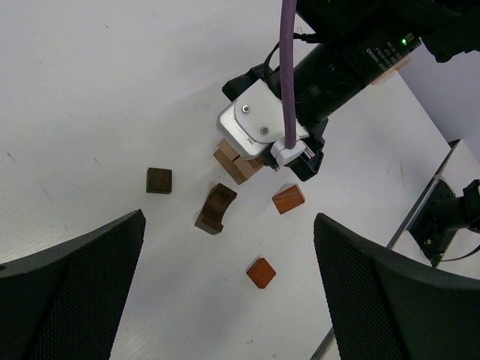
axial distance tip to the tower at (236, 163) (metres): 0.197
